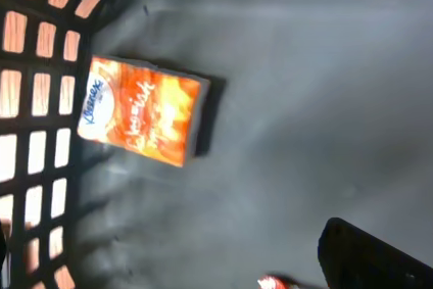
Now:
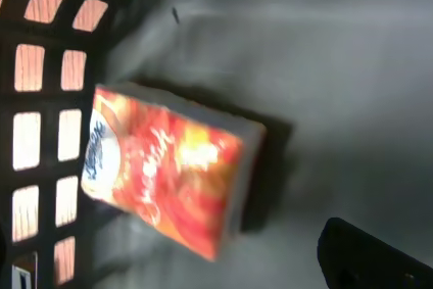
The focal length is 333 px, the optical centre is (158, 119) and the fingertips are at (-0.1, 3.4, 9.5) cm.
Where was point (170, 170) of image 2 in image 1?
[152, 108]
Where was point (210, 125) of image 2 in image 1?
[179, 76]
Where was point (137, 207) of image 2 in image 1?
[126, 139]
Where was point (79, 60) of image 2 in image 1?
[75, 39]
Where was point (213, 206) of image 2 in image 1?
[183, 127]
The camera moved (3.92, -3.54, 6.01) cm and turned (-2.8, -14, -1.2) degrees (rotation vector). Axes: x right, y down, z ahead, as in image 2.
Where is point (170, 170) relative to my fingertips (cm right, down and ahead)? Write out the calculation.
Match in image 1: (152, 108)
Lens distortion: small
With the camera's turn undone = (152, 108) rotated by (2.8, 14, 1.2) degrees = (235, 92)
Disparity in y = 92 - 170 = -78 px
Pixels from centre = 92 - 119 = -27 px
Depth = (focal length * move down - pixels from centre * move ahead) / disparity = (333 * (-3.54) - (-27) * 6.01) / (-78) = (-1178.82 - (-162.27)) / (-78) = -1016.55 / (-78) = 13.0 cm
Right of the camera = (x - centre x) * depth / focal length = (170 - 158) * 13.0 / 333 = 0.5 cm
Down from the camera = (y - centre y) * depth / focal length = (170 - 119) * 13.0 / 333 = 2.0 cm
Offset = (right, down, depth) - fingertips = (0.5, 2.0, 13.0) - (-0.1, 3.4, 9.5) = (0.6, -1.4, 3.5) cm
Between the fingers? no
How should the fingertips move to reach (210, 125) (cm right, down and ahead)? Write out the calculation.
Match in image 1: (179, 76)
Lens distortion: small
With the camera's turn undone = (179, 76) rotated by (2.8, 14, 1.2) degrees = (265, 58)
Disparity in y = 58 - 125 = -67 px
Pixels from centre = 58 - 119 = -61 px
Depth = (focal length * move down - pixels from centre * move ahead) / disparity = (333 * (-3.54) - (-61) * 6.01) / (-67) = (-1178.82 - (-366.61)) / (-67) = -812.21 / (-67) = 12.1 cm
Right of the camera = (x - centre x) * depth / focal length = (210 - 158) * 12.1 / 333 = 1.9 cm
Down from the camera = (y - centre y) * depth / focal length = (125 - 119) * 12.1 / 333 = 0.2 cm
Offset = (right, down, depth) - fingertips = (1.9, 0.2, 12.1) - (-0.1, 3.4, 9.5) = (2.0, -3.2, 2.6) cm
Between the fingers? no
